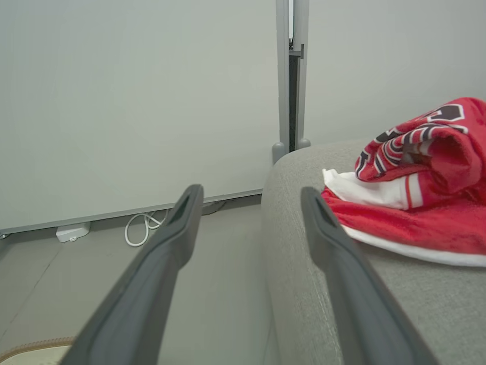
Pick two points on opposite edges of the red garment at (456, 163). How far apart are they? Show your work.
True size: about 14.5 cm
Opposite edges: (448, 263), (462, 98)
Size in the image = sqrt((462 - 448)^2 + (263 - 98)^2) = 166 px
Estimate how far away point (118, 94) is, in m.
0.601
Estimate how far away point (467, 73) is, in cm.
68.6
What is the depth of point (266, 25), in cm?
56.9
